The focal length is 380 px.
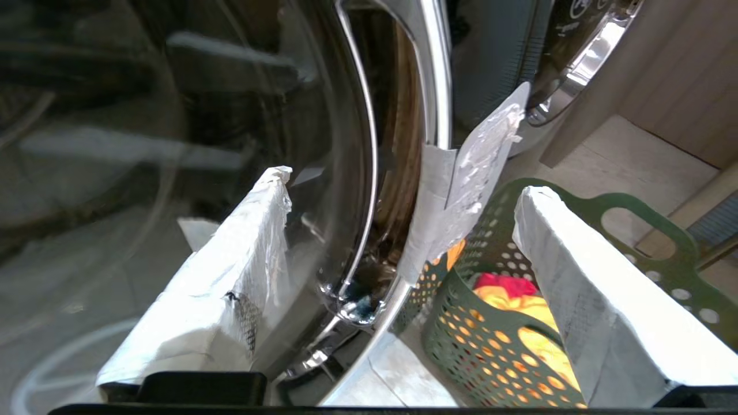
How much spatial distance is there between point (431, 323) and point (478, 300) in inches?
5.60

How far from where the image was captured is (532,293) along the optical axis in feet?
2.01

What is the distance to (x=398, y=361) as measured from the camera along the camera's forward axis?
2.249 feet

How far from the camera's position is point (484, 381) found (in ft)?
1.76

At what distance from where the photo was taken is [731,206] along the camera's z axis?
78.1 centimetres

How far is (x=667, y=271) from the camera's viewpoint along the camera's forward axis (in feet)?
1.75

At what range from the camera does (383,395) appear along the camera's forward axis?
0.66 m

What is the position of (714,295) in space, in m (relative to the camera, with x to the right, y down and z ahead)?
(0.469, 0.111, 0.497)

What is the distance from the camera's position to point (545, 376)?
42.6cm

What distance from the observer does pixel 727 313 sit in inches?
19.06

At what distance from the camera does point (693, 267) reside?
0.51m

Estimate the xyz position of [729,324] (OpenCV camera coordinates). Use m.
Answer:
(0.469, 0.144, 0.478)

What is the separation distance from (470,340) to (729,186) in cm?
73.3

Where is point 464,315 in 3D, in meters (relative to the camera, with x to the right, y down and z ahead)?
(0.127, 0.135, 0.490)
